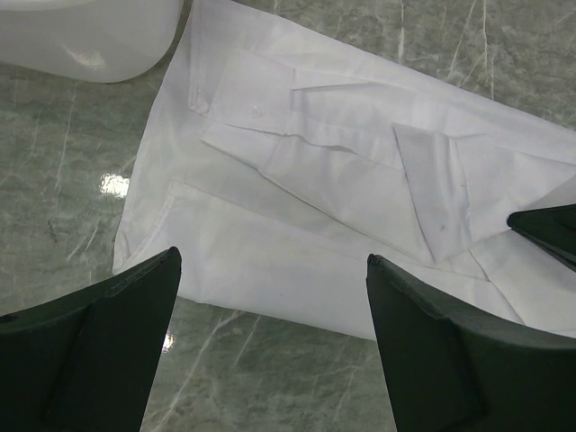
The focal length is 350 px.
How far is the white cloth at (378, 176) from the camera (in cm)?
34.1
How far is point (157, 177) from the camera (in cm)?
28.5
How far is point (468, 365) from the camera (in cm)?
6.7
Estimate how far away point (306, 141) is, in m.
0.313
